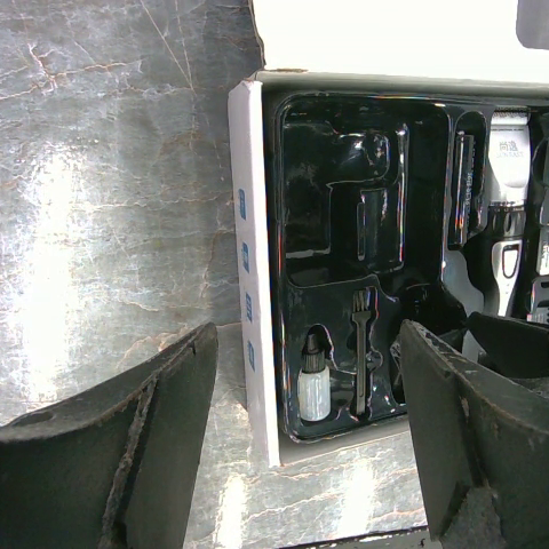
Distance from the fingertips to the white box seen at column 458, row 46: 177 mm.
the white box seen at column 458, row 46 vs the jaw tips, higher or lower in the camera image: Higher.
